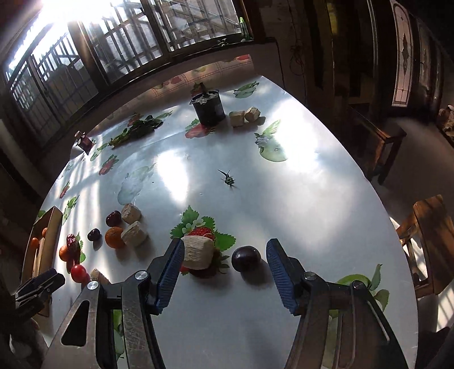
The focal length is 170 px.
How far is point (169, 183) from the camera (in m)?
0.26
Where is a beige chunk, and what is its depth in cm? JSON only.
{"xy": [198, 253], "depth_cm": 14.9}
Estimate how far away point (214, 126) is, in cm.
33.4
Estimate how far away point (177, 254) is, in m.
0.10
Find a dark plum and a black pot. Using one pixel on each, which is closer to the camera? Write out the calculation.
Dark plum: at (245, 258), depth ≈ 14.4 cm
Black pot: at (208, 109), depth ≈ 31.5 cm
Comparison: 14.4 < 31.5
Closer to the camera: dark plum
